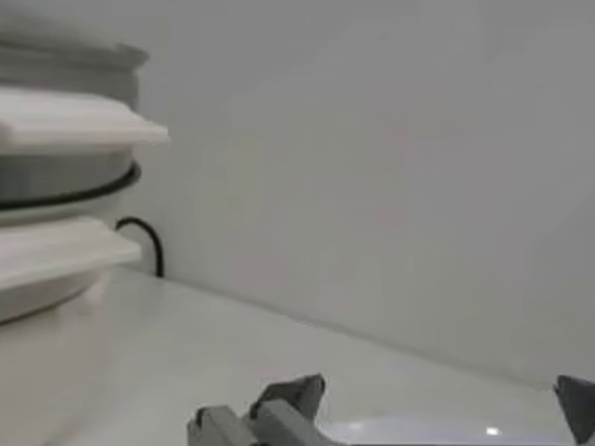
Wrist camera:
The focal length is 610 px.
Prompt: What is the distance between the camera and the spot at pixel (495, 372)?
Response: It's about 51.1 centimeters away.

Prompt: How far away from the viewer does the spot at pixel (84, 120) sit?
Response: About 27.1 centimeters from the camera.

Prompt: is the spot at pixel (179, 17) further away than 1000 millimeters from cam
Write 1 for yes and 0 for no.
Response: 0

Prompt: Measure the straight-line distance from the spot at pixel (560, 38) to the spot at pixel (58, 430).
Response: I'd say 43.1 centimeters.

